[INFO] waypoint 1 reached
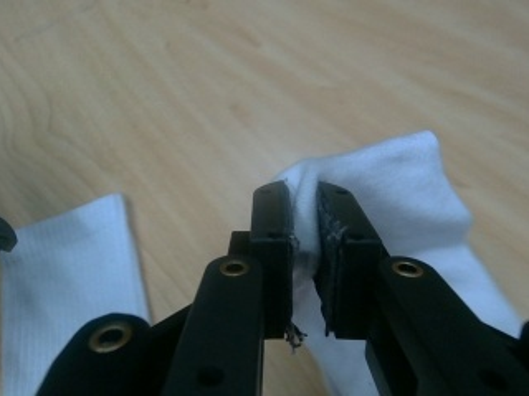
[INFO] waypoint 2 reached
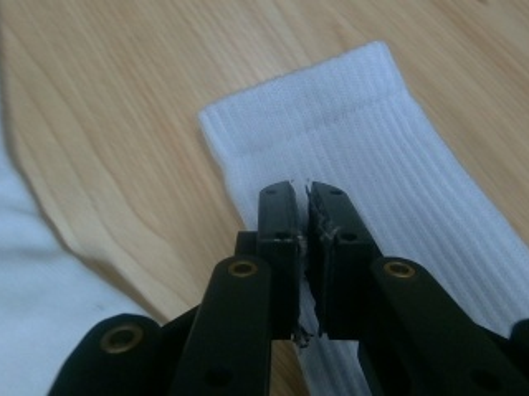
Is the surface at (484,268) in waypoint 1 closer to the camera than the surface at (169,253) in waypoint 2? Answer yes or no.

no

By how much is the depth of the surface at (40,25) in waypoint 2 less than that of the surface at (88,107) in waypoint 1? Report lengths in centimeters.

12cm

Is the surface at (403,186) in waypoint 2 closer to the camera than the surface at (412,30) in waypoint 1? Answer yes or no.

yes

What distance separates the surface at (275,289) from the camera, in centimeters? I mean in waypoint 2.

8cm

